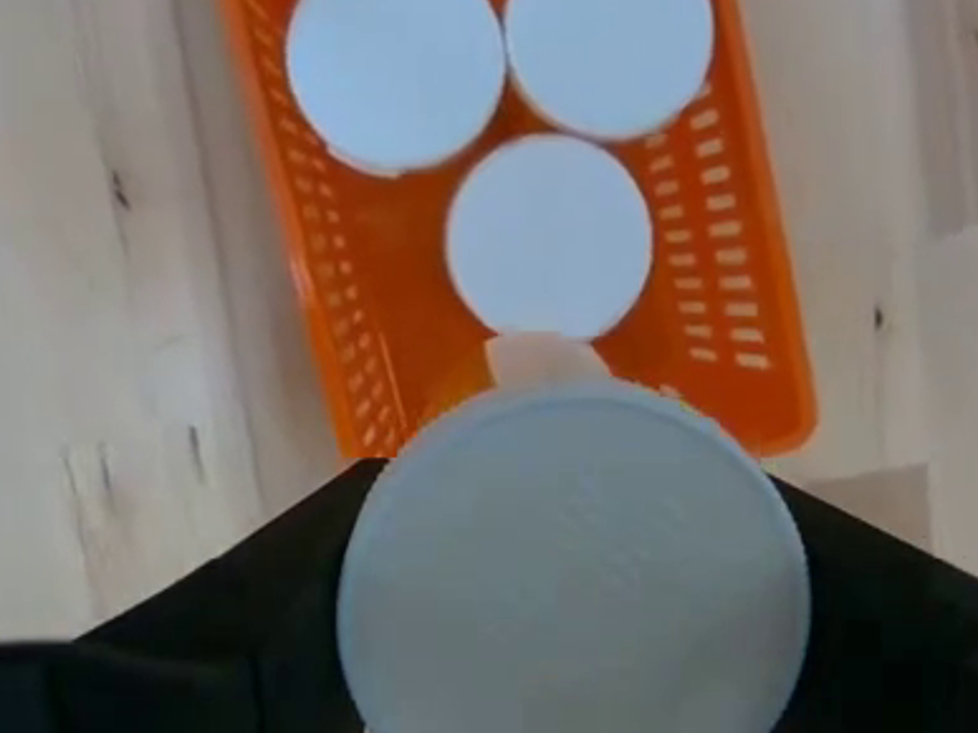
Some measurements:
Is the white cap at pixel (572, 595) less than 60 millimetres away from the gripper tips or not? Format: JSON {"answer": true}
